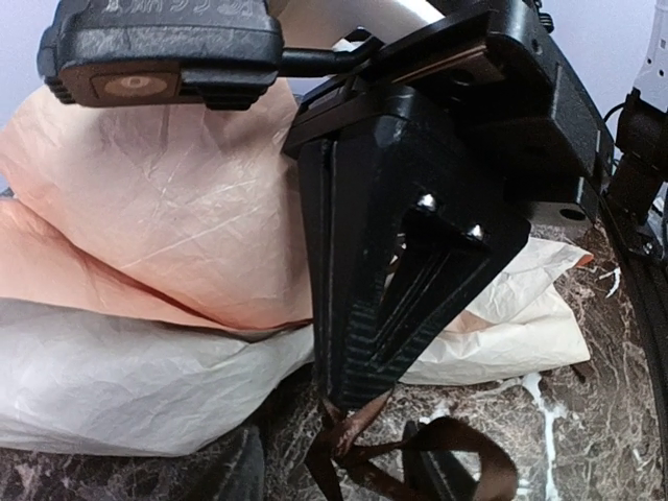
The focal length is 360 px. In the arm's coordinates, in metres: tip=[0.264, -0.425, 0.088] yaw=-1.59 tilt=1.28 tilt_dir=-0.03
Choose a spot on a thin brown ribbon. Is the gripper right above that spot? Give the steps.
Thin brown ribbon: at (446, 433)
Spot straight below the gripper: (331, 453)
Gap right in the image: about 0.025 m
Gap up in the image: about -0.008 m (as if seen from straight overhead; perspective puts the point's pixel above the landing spot)
Image right, in the arm's axes = (cos(yaw), sin(yaw)) = (cos(-1.59), sin(-1.59)) = (-0.019, -1.000)
Image up, in the arm's axes = (-sin(yaw), cos(yaw)) = (1.000, -0.019)
Move = gap right * image right + gap up * image up = 0.025 * (-0.019, -1.000) + (-0.008) * (1.000, -0.019) = (-0.008, -0.025) m
Target = tip + move = (0.264, -0.425) + (-0.008, -0.025) = (0.256, -0.450) m
Length of the move = sqrt((-0.008)^2 + (-0.025)^2) = 0.026 m
Lined up (within 0.02 m)? 0.026 >= 0.02, so no
